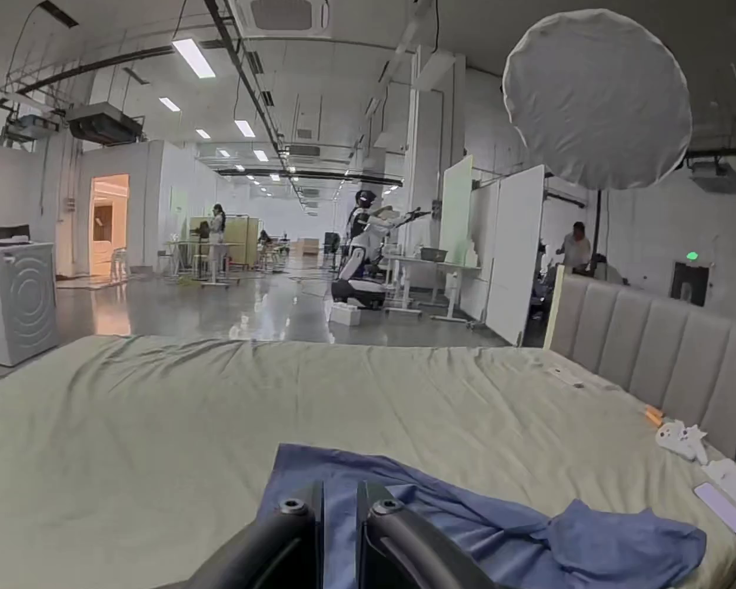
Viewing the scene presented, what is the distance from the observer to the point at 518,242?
316.6cm

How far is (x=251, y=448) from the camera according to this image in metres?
0.518

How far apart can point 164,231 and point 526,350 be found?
714.4 centimetres

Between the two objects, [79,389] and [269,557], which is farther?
[79,389]

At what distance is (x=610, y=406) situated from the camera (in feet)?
2.651

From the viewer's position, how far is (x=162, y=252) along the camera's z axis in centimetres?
599.7

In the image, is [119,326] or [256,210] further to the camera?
[256,210]

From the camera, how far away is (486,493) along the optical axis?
459 mm

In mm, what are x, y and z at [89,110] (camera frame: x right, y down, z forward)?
(-5084, -3760, 4290)

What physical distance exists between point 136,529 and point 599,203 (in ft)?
7.166

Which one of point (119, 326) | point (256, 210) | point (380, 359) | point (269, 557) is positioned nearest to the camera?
point (269, 557)

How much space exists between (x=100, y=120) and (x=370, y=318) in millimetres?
6361

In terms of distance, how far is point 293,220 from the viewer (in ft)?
24.887

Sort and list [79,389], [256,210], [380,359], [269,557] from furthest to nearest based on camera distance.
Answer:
[256,210]
[380,359]
[79,389]
[269,557]

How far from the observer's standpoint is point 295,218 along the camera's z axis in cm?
759.6

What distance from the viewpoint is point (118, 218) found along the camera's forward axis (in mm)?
5881

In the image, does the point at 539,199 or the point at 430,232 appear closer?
the point at 539,199

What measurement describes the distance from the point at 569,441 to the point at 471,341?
2746 millimetres

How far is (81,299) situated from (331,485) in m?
5.262

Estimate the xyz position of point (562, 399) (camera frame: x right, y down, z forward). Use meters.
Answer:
(0.584, 0.290, 0.857)

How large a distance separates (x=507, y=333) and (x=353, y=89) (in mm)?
6755

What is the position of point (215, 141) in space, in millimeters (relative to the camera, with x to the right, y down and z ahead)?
(-3640, -3905, 7248)

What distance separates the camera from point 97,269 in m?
5.618
